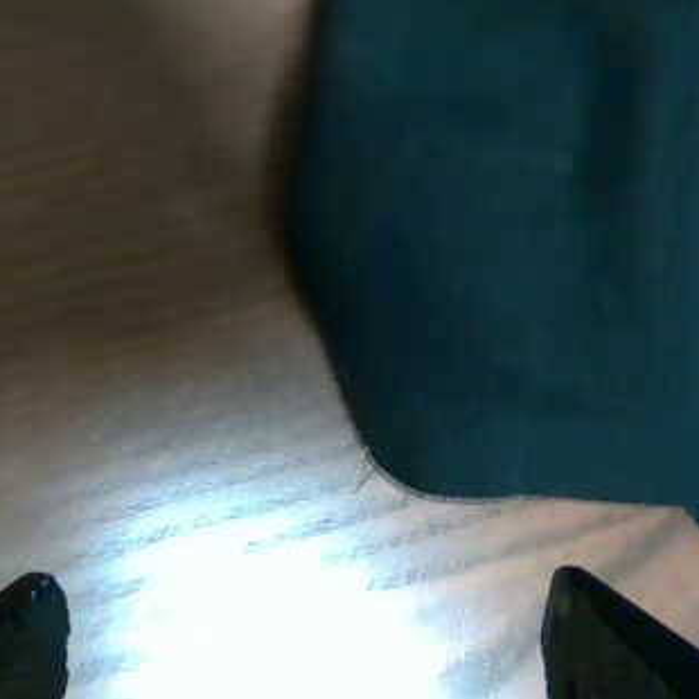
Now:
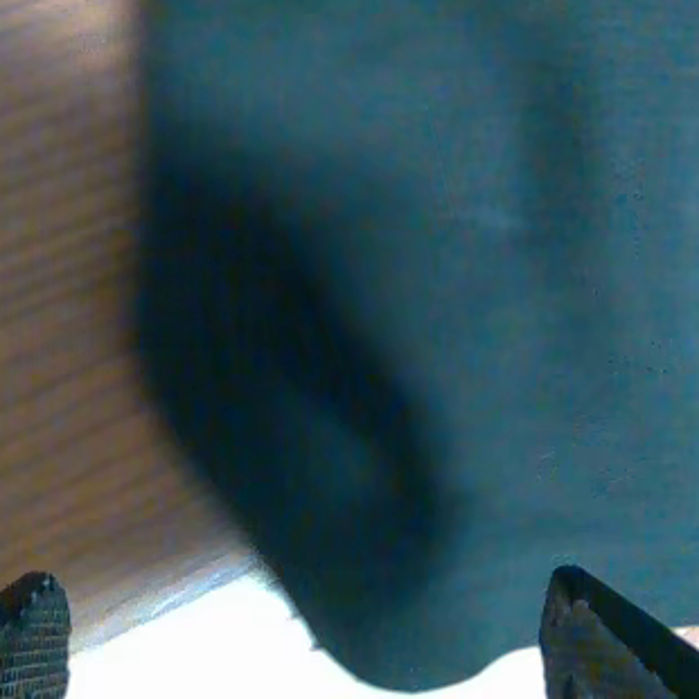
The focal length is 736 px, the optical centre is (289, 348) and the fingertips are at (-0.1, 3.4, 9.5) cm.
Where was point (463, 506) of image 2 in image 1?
[506, 375]
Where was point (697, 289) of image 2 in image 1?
out of view
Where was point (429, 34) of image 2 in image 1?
[532, 23]
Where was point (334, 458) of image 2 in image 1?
[411, 328]
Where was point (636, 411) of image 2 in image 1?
[647, 319]
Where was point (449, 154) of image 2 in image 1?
[532, 109]
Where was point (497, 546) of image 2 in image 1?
[525, 409]
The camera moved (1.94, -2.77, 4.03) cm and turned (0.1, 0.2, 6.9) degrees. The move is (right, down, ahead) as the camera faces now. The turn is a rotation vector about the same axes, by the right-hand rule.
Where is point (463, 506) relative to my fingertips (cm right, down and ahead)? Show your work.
In image 1: (506, 375)
Lens distortion: small
Without the rotation = (506, 375) rotated by (-0.1, -0.2, -6.9) degrees = (505, 350)
Parallax in y = 350 - 506 = -156 px
Pixels from centre = 350 - 348 = 2 px
Depth = (focal length · move down - pixels from centre · move ahead) / parallax = (736 · (-2.77) - 2 · 4.03) / (-156) = (-2038.72 - 8.06) / (-156) = -2046.78 / (-156) = 13.1 cm
Right of the camera = (x - centre x) · depth / focal length = (463 - 289) · 13.1 / 736 = 3.1 cm
Down from the camera = (y - centre y) · depth / focal length = (506 - 348) · 13.1 / 736 = 2.8 cm
Offset = (right, down, depth) - fingertips = (3.1, 2.8, 13.1) - (-0.1, 3.4, 9.5) = (3.2, -0.6, 3.6) cm
Would the fingertips close on that exact spot? no
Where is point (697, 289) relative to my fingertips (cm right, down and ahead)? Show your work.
In image 1: out of view, so can't triangulate
Depth by eye ≈ 14.0 cm
Right of the camera = (x - centre x) · depth / focal length = (697 - 289) · 14.0 / 736 = 7.8 cm
Down from the camera = (y - centre y) · depth / focal length = (289 - 348) · 14.0 / 736 = -1.1 cm
Offset = (right, down, depth) - fingertips = (7.8, -1.1, 14.0) - (-0.1, 3.4, 9.5) = (7.9, -4.5, 4.5) cm
Would the fingertips close on that exact spot? no
